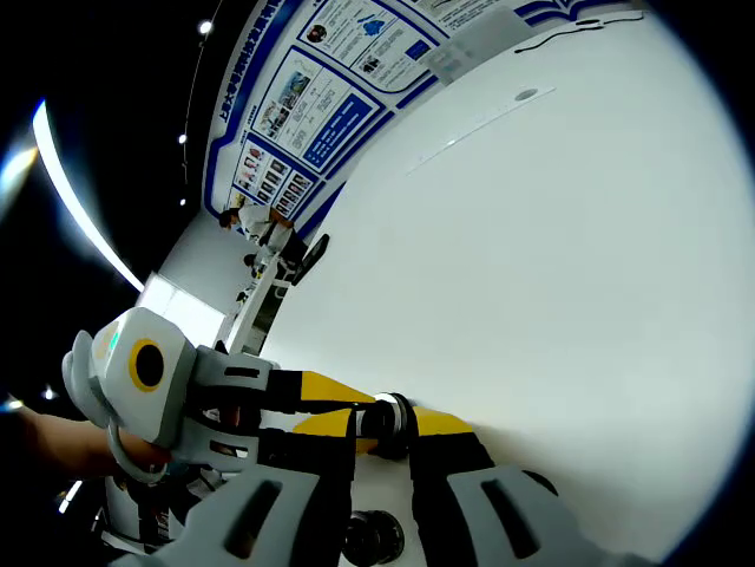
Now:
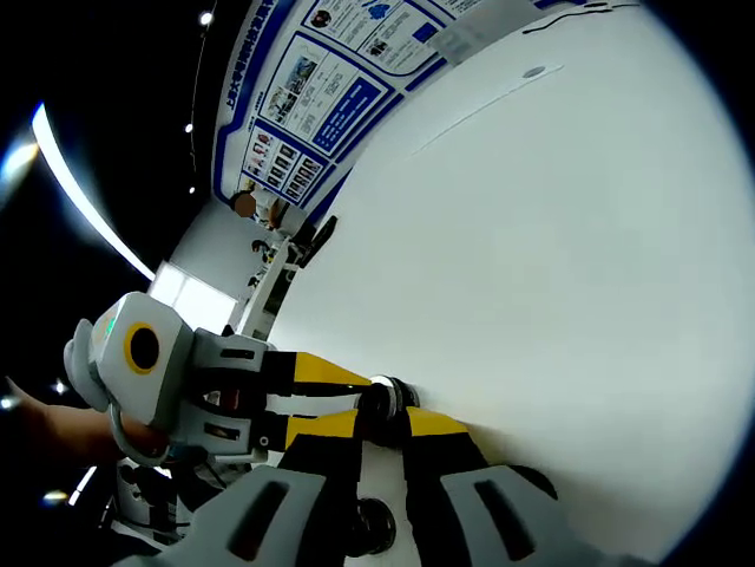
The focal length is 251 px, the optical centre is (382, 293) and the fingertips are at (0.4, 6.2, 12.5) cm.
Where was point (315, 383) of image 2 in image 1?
[322, 401]
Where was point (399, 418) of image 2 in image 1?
[405, 431]
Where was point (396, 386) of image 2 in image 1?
[400, 402]
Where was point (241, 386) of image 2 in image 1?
[243, 404]
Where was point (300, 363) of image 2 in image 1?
[306, 381]
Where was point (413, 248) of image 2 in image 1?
[410, 268]
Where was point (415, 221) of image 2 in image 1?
[411, 241]
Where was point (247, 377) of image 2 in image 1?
[252, 395]
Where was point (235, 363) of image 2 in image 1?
[239, 381]
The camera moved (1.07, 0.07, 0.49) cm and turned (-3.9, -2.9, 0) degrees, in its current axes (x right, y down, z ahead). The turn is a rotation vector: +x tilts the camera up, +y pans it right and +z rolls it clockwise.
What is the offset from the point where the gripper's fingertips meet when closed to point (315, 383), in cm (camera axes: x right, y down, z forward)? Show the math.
In image 1: (322, 401)
Lens distortion: small
Without the rotation = (322, 401) rotated by (3.9, 2.9, 0) degrees = (337, 380)
Disparity in x = 337 - 315 = 22 px
Pixels from centre = 337 - 382 = -45 px
Depth = (focal length · move right - pixels from centre · move ahead) / disparity = (251 · 1.07 - (-45) · 0.49) / 22 = (268.57 - (-22.05)) / 22 = 290.62 / 22 = 13.2 cm
Right of the camera ≈ -3.8 cm
Down from the camera ≈ 5.1 cm
From the fingertips = (right, down, depth) - fingertips = (-3.8, 5.1, 13.2) - (0.4, 6.2, 12.5) = (-4.2, -1.1, 0.7) cm
Between the fingers? maybe
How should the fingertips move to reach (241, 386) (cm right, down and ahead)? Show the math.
In image 1: (243, 404)
Lens distortion: large, but it mostly cancels out here
Without the rotation = (243, 404) rotated by (3.9, 2.9, 0) degrees = (263, 382)
Disparity in x = 263 - 241 = 22 px
Pixels from centre = 263 - 382 = -119 px
Depth = (focal length · move right - pixels from centre · move ahead) / disparity = (251 · 1.07 - (-119) · 0.49) / 22 = (268.57 - (-58.31)) / 22 = 326.88 / 22 = 14.9 cm
Right of the camera ≈ -10.0 cm
Down from the camera ≈ 6.6 cm
From the fingertips = (right, down, depth) - fingertips = (-10.0, 6.6, 14.9) - (0.4, 6.2, 12.5) = (-10.4, 0.4, 2.4) cm
Between the fingers? no
